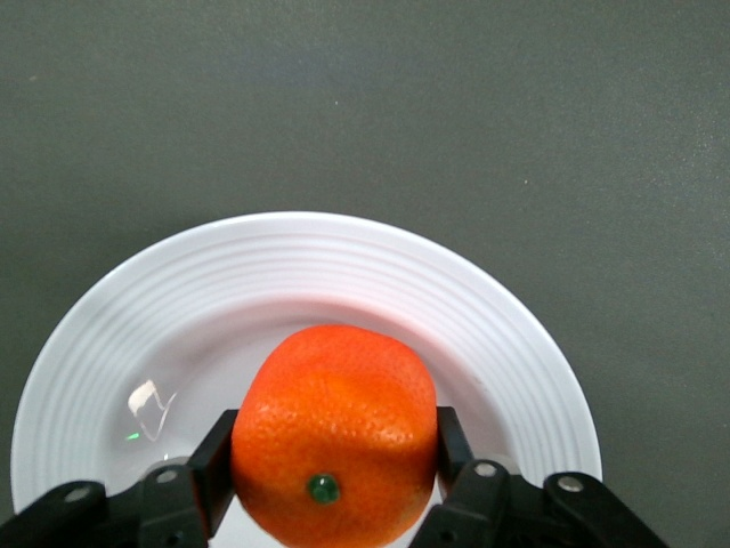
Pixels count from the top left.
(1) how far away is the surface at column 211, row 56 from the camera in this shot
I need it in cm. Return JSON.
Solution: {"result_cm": 16.9}
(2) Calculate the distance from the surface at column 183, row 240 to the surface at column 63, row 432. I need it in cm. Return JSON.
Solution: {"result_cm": 8.6}
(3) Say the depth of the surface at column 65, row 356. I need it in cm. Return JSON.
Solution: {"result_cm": 15.7}
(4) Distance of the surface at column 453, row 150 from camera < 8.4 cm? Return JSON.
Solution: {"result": false}
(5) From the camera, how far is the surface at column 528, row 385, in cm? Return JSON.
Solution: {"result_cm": 16.1}
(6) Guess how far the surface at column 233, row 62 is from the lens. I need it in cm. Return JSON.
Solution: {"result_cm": 16.9}
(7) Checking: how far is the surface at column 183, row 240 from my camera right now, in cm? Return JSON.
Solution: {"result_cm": 15.2}
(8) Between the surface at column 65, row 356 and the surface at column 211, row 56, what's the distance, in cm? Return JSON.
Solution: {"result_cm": 12.4}
